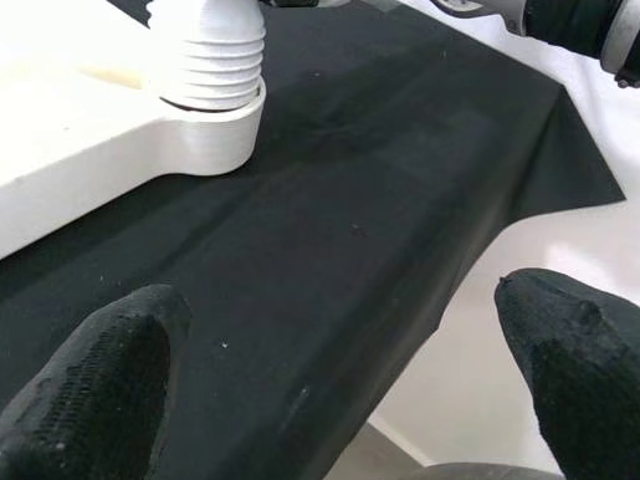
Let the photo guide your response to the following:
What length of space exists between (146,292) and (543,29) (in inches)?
9.46

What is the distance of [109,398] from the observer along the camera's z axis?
0.222 ft

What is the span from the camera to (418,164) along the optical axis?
339 mm

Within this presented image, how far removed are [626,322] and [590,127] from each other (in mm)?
433

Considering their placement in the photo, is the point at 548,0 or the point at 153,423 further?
the point at 548,0

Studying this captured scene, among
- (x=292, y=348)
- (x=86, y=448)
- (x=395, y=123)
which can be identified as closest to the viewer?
(x=86, y=448)

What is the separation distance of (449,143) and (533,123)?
10.0cm

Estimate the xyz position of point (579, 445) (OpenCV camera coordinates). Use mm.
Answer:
(38, 30, 74)

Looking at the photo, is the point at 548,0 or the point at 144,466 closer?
the point at 144,466

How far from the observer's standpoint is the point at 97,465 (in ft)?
0.203

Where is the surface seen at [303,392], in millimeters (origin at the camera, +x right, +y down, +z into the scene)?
(-7, 65, 215)

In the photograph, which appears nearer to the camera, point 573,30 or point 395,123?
point 573,30

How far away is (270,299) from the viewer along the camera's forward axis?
0.780 ft

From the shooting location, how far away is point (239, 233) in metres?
0.256

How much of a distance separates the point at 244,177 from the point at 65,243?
10.0 cm

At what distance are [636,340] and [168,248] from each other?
20.5 centimetres

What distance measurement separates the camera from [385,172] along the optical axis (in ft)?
1.064

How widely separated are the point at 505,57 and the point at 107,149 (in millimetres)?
382

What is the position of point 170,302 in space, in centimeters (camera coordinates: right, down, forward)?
(-2.7, 1.2, 9.1)

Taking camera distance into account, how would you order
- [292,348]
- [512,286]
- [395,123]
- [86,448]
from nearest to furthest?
1. [86,448]
2. [512,286]
3. [292,348]
4. [395,123]

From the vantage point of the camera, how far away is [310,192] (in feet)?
0.954

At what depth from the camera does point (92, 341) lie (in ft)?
0.244

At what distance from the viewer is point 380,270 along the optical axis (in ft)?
0.879
